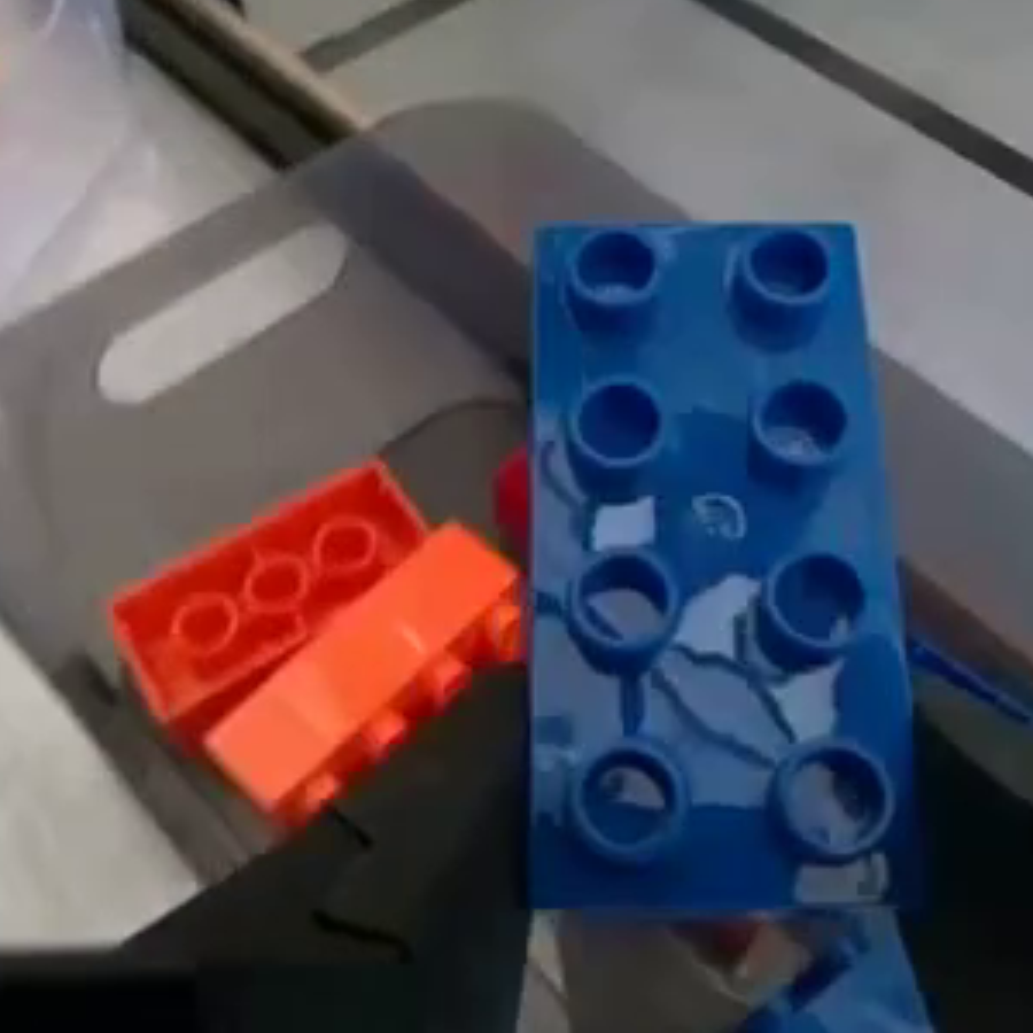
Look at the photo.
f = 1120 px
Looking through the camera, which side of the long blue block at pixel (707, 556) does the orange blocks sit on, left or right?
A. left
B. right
A.
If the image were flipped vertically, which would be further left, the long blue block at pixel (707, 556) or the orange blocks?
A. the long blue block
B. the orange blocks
B.
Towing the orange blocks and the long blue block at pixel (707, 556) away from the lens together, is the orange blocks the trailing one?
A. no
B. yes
A.
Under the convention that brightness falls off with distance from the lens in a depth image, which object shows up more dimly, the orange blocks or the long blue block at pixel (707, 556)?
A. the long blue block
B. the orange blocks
B.
